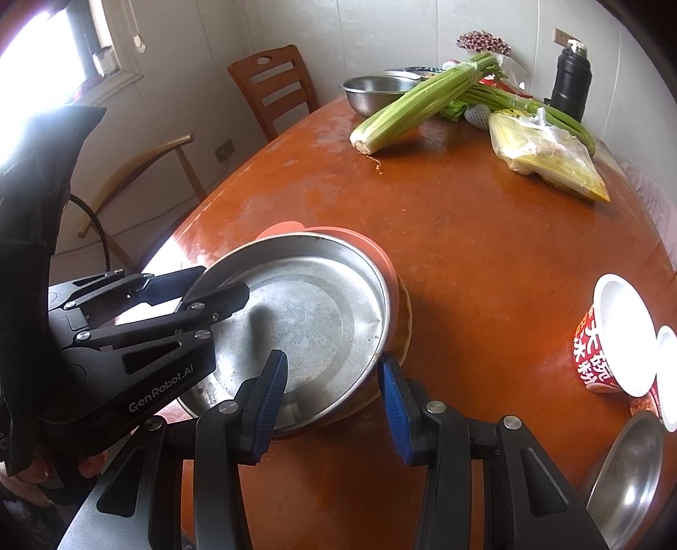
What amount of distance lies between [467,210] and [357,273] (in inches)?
6.85

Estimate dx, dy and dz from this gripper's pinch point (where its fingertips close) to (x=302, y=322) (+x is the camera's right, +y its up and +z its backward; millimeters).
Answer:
(-20, 16, -29)

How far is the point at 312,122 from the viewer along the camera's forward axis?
42.1 centimetres

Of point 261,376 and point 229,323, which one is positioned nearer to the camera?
point 261,376

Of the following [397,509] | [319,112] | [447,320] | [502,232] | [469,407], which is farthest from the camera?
[319,112]

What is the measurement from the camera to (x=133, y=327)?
8.7 cm

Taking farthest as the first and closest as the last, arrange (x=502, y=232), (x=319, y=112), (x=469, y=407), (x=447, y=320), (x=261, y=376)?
(x=319, y=112) > (x=502, y=232) > (x=447, y=320) > (x=469, y=407) > (x=261, y=376)

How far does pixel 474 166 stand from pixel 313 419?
362 mm

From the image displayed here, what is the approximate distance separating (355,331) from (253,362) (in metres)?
0.064

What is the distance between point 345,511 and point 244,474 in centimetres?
7.3

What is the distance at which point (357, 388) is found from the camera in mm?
110

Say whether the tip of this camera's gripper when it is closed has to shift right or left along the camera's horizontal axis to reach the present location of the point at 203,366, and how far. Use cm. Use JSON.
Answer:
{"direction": "left", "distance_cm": 5.4}

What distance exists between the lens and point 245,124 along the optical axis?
104.0 cm

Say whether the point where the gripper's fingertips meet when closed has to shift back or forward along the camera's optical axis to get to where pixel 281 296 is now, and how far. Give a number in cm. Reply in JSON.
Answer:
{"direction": "forward", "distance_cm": 4.3}

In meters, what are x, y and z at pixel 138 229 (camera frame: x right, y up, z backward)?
(-0.704, 0.219, -0.730)

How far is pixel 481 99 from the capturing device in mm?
325

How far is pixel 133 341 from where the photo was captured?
0.085m

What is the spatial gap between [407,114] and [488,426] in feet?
1.170

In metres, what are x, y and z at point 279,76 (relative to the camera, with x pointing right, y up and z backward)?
(-0.226, 0.887, -0.799)

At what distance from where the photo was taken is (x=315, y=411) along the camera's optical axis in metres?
0.123

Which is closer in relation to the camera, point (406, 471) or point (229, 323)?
point (406, 471)

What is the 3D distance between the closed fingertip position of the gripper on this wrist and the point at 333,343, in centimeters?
1.7

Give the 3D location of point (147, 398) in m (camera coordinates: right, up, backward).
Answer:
(-0.064, -0.037, -0.067)

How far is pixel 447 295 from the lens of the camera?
19.9 centimetres

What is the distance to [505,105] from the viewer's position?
0.315 m

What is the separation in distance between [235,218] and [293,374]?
0.217m

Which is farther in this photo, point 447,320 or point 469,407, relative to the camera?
point 447,320
